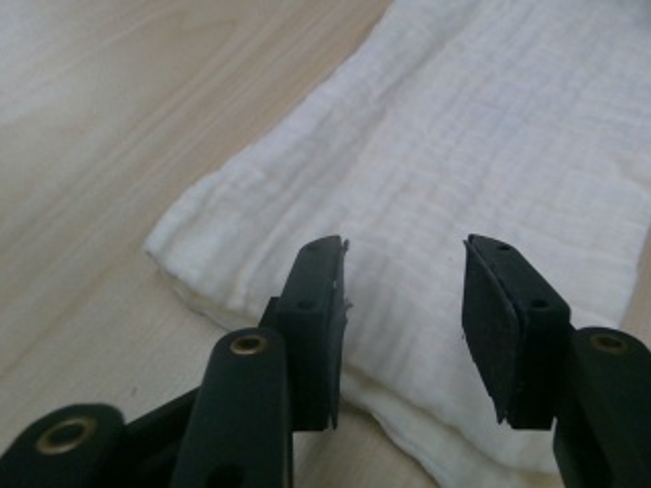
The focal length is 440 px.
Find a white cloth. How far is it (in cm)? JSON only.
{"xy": [495, 125], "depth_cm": 18.6}
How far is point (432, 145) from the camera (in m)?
0.176
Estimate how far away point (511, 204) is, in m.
0.167
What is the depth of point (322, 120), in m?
0.174
